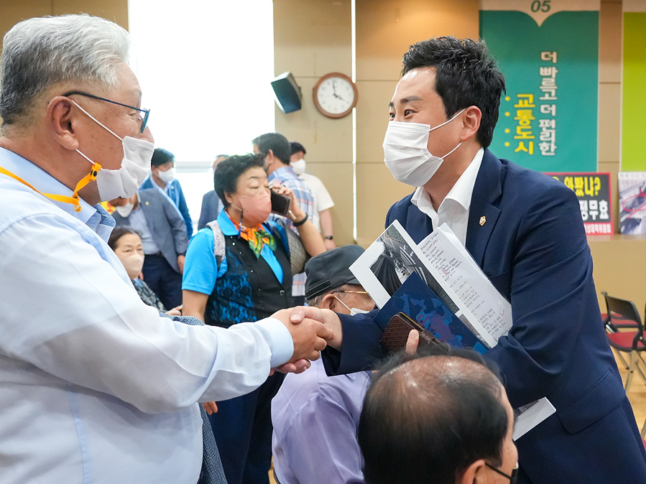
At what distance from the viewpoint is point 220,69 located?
650 cm

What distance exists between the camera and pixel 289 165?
500 cm

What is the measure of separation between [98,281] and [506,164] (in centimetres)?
85

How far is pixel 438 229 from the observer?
1.21m

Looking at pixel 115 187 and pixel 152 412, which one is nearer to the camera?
pixel 152 412

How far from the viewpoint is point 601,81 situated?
669 centimetres

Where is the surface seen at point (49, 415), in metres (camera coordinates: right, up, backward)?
(-0.39, -0.25, -0.89)

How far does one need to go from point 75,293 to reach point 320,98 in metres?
5.51

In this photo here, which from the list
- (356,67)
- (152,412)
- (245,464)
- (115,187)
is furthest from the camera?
(356,67)

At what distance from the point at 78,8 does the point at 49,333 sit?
6.16 m

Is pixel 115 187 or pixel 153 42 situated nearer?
pixel 115 187

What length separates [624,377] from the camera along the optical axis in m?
5.23

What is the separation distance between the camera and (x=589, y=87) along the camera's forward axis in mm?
6667

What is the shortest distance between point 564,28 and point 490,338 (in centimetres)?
629

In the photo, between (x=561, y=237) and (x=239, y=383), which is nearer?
(x=239, y=383)

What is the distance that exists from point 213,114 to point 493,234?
566cm

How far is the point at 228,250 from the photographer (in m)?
2.82

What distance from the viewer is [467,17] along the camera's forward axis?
6369mm

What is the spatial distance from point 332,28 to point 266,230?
370 cm

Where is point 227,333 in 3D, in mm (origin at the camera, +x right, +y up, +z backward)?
(-149, -143, -982)

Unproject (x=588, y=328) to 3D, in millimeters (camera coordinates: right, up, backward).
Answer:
(500, -163, -1212)

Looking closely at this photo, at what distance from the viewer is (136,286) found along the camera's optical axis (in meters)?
3.05

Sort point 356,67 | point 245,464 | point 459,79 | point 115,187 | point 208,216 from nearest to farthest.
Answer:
point 115,187 → point 459,79 → point 245,464 → point 208,216 → point 356,67
